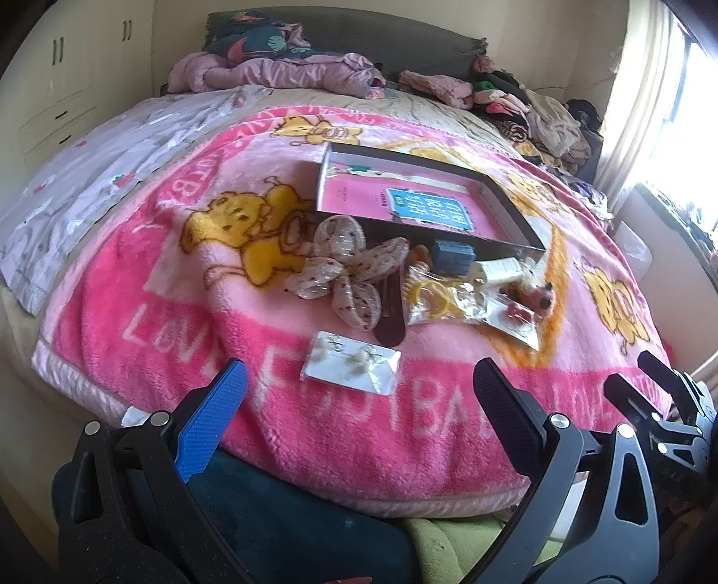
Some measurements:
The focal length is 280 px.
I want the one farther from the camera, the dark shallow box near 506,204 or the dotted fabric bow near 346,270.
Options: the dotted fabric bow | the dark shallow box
the dark shallow box
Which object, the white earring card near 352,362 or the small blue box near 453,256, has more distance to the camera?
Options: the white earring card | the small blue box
the small blue box
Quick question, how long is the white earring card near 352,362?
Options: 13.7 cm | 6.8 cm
6.8 cm
